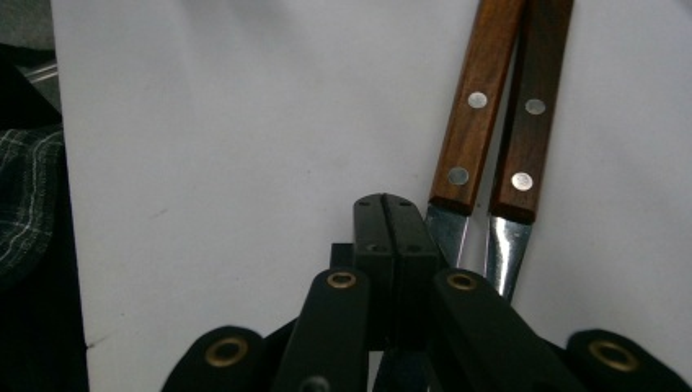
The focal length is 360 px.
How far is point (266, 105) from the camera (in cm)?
13.7
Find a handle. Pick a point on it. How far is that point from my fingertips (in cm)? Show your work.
Where the fingertips would meet: pixel (373, 216), depth ≈ 11.2 cm
Handle: pixel (529, 149), depth ≈ 10.8 cm
Ahead = object depth − fingertip depth = 10.8 − 11.2 = -0.4 cm
Right of the fingertips ≈ 4.7 cm
Down from the fingertips ≈ -2.1 cm
Distance = √(ahead² + right² + down²) = √((-0.4)² + 4.7² + (-2.1)²) = 5.2 cm
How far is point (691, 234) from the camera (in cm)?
10.4
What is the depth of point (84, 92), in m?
0.149
